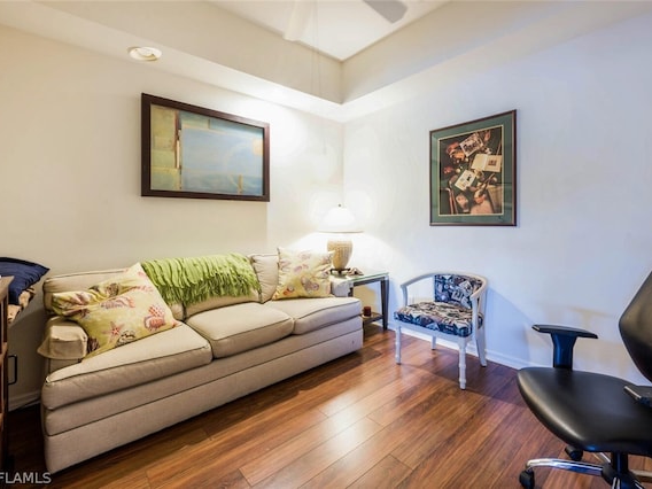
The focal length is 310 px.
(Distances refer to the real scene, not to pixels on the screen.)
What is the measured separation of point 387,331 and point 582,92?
2551mm

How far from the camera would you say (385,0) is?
6.21ft

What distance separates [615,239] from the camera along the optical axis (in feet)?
6.36

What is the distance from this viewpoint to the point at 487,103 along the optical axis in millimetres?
2518

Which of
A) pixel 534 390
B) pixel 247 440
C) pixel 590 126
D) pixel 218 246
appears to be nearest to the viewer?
pixel 534 390

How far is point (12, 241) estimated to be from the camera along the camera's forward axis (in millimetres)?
2012

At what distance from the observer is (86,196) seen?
2238mm

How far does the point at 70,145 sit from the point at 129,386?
1.66 meters

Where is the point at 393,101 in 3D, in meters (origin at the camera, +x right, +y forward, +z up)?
(0.68, 3.12, 1.43)

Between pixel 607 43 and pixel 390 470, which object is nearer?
pixel 390 470

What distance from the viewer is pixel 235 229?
2958 millimetres

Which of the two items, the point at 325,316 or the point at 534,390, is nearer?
the point at 534,390

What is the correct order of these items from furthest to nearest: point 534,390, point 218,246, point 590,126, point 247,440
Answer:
1. point 218,246
2. point 590,126
3. point 247,440
4. point 534,390

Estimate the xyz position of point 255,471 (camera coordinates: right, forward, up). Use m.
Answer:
(-0.33, 1.48, -1.06)

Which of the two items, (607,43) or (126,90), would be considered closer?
(607,43)

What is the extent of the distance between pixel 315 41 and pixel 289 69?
36cm

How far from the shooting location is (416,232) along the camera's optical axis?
307cm

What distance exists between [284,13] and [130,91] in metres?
1.30

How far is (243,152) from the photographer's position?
291cm

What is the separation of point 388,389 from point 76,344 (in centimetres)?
182

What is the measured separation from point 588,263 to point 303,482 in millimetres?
2189

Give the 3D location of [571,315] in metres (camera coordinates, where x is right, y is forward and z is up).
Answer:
(1.72, 2.13, -0.49)

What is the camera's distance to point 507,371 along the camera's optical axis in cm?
236
